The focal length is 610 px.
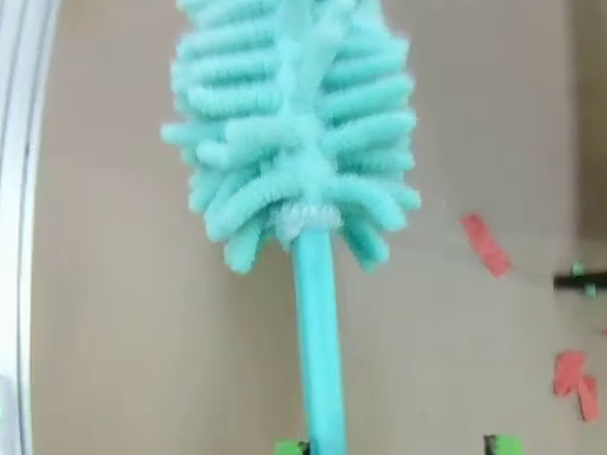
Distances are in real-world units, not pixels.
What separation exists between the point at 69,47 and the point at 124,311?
21.7 centimetres

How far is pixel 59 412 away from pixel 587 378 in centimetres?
40.1

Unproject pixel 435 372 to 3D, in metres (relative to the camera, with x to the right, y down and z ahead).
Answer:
(0.092, 0.101, 0.413)

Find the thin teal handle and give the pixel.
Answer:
(321, 430)

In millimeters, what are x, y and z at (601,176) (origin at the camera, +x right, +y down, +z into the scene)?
(220, -42, 416)

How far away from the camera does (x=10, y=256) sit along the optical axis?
0.562 m

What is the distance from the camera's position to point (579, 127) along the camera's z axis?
0.421 metres

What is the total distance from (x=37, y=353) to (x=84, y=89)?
0.682 feet

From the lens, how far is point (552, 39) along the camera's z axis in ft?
1.406

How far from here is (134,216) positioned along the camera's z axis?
0.442 meters

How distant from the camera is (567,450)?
39.8cm

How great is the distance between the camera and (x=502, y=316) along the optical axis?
0.413 metres

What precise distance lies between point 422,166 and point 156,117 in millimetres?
199

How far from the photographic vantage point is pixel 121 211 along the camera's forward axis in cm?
44.3

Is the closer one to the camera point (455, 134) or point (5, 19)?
point (455, 134)

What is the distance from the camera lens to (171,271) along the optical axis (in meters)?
0.436

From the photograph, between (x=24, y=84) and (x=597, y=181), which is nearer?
(x=597, y=181)
